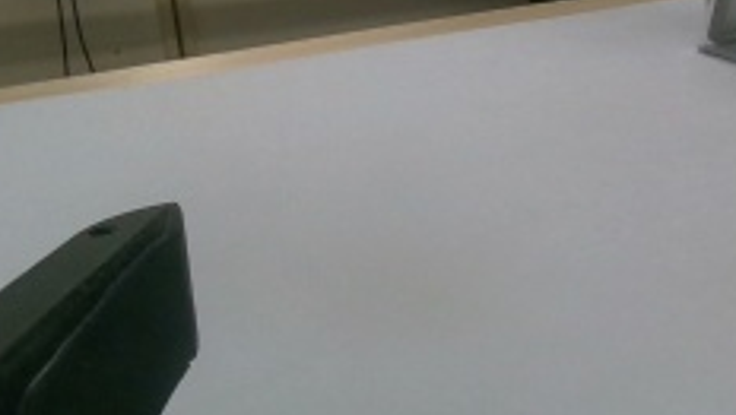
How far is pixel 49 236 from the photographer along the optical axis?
0.28 metres

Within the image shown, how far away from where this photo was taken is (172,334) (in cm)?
9.4

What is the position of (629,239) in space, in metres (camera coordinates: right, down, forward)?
(0.106, 0.013, 0.270)

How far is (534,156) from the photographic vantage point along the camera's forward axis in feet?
1.09

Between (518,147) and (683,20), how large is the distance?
0.27m

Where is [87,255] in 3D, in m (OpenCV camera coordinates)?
(-0.032, 0.005, 0.083)

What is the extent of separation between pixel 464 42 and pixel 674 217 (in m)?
0.23

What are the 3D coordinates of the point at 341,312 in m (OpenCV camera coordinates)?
(-0.008, 0.036, 0.241)

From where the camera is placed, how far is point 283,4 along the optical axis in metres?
1.61

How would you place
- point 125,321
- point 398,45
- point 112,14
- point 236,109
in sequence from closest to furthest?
point 125,321 → point 236,109 → point 398,45 → point 112,14

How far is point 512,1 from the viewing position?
6.324ft

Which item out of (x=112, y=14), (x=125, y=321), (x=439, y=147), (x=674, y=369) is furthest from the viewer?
(x=112, y=14)

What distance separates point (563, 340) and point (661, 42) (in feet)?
1.10

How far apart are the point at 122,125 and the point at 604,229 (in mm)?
250

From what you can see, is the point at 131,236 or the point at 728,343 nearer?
the point at 131,236

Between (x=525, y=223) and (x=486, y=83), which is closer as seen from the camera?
(x=525, y=223)

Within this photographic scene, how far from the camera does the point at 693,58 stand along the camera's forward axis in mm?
446

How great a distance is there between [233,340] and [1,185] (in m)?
0.16

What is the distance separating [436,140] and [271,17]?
134.7 cm

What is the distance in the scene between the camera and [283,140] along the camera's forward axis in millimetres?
354

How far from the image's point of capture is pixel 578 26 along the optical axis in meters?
0.50

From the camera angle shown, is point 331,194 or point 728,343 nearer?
point 728,343

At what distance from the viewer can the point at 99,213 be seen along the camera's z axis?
301 millimetres
